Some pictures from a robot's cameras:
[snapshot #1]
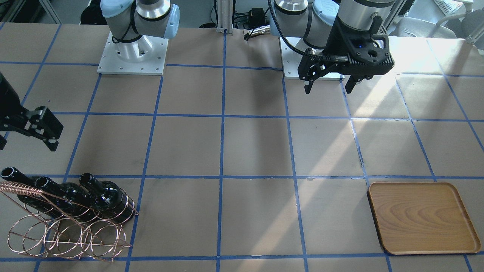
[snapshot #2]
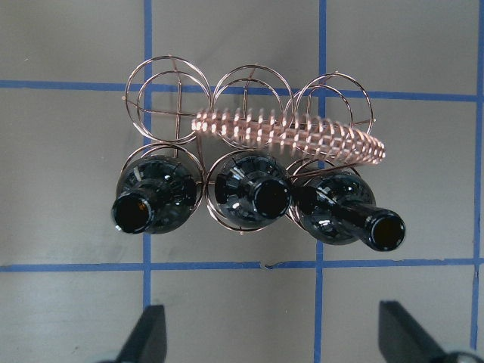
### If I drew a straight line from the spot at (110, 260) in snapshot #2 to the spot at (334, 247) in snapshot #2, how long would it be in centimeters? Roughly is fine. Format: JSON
{"value_cm": 31}

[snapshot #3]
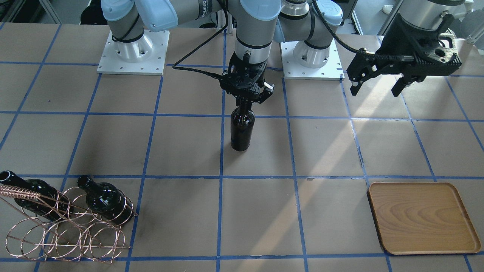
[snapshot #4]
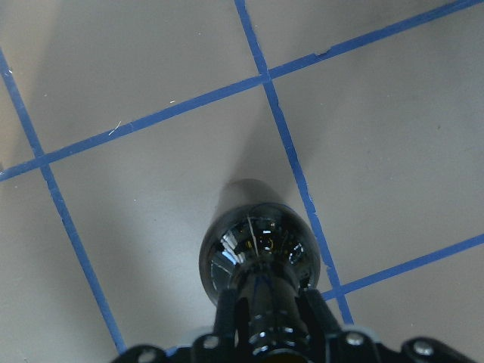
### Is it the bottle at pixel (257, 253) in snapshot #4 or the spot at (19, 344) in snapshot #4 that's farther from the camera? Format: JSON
{"value": "spot at (19, 344) in snapshot #4"}

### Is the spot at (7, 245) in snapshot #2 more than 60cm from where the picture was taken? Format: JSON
{"value": false}

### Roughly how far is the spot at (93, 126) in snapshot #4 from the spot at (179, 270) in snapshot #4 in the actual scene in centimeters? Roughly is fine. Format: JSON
{"value_cm": 17}

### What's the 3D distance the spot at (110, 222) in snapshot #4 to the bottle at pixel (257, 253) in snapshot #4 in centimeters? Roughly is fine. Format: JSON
{"value_cm": 23}

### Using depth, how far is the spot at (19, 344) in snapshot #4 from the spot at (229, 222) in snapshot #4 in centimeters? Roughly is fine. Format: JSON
{"value_cm": 33}

